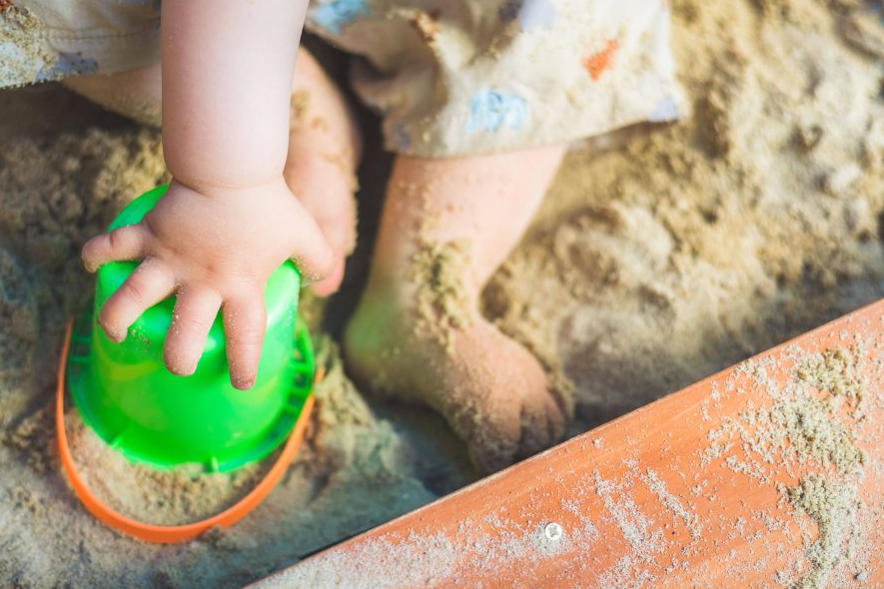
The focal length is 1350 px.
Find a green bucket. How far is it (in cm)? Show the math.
Location: (191, 399)
Edges: (69, 358), (309, 394)
Size in pixels = √((309 - 69)² + (394 - 358)²) = 243 px
Actual size ≈ 12.0 cm
Depth = focal length × actual size / size in pixels = 1350 × 12.0 / 243 = 66.7 cm
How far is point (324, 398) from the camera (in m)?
0.733
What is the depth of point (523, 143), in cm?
75.2
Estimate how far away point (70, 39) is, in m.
0.680
